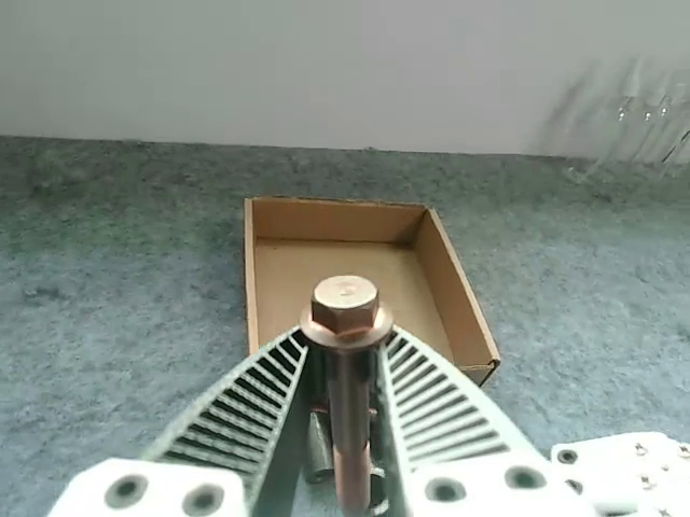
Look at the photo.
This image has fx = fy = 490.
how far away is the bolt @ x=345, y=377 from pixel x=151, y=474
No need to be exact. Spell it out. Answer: two inches
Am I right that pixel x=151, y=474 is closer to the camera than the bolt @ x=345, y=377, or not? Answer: yep
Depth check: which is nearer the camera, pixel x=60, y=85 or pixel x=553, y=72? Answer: pixel x=60, y=85
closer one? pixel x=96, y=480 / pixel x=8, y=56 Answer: pixel x=96, y=480
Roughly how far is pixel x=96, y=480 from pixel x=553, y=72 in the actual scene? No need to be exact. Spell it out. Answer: twenty-three inches
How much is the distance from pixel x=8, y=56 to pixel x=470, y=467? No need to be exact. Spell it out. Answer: nineteen inches
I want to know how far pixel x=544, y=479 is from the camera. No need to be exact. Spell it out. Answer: three inches
